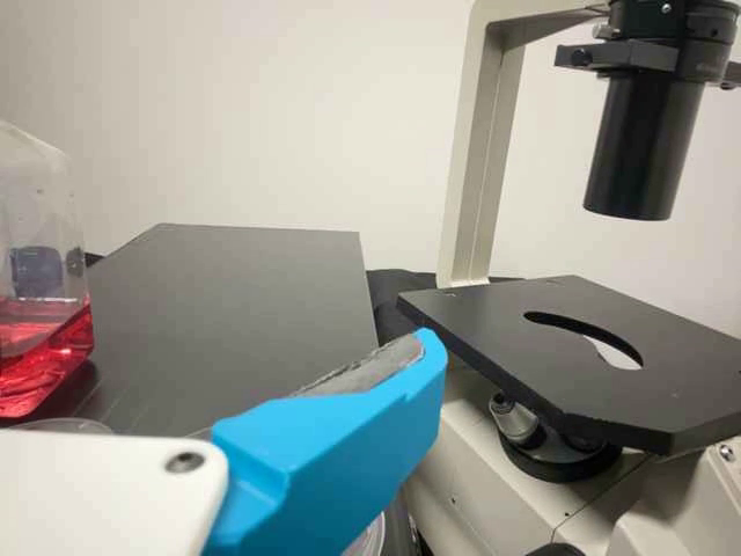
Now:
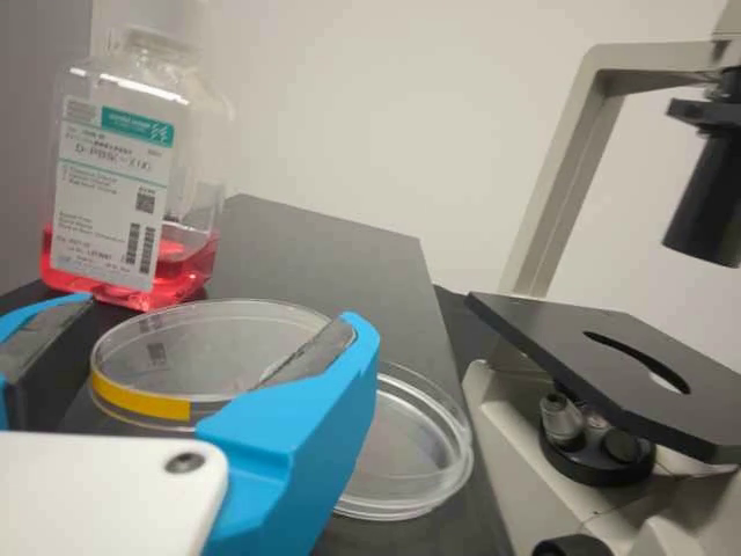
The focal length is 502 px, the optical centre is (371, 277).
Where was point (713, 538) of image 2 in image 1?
[690, 527]
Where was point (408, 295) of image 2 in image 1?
[338, 308]
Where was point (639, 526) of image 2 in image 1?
[613, 524]
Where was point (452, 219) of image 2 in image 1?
[400, 198]
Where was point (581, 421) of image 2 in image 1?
[535, 415]
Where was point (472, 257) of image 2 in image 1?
[429, 233]
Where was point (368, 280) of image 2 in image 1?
[294, 300]
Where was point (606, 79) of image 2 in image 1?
[499, 31]
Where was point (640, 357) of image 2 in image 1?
[587, 329]
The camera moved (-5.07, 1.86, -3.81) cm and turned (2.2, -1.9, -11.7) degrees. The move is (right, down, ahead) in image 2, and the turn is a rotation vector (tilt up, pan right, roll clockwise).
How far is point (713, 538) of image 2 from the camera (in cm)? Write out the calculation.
Match in image 1: (690, 527)
Lens distortion: small
Without the rotation = (690, 527) rotated by (-2.2, 1.9, 11.7) degrees = (659, 621)
Parallax in y = 621 - 538 = 83 px
Pixels from centre = 621 - 277 = 344 px
Depth = (focal length * move down - pixels from centre * move ahead) / parallax = (502 * 1.86 - 344 * (-3.81)) / 83 = (933.72 - (-1310.64)) / 83 = 2244.36 / 83 = 27.0 cm
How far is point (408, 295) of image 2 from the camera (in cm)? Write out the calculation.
Match in image 1: (338, 308)
Lens distortion: small
Without the rotation = (338, 308) rotated by (-2.2, 1.9, 11.7) degrees = (347, 322)
Parallax in x = 347 - 408 = -61 px
Pixels from centre = 347 - 371 = -24 px
Depth = (focal length * move right - pixels from centre * move ahead) / parallax = (502 * (-5.07) - (-24) * (-3.81)) / (-61) = (-2545.14 - 91.44) / (-61) = -2636.58 / (-61) = 43.2 cm
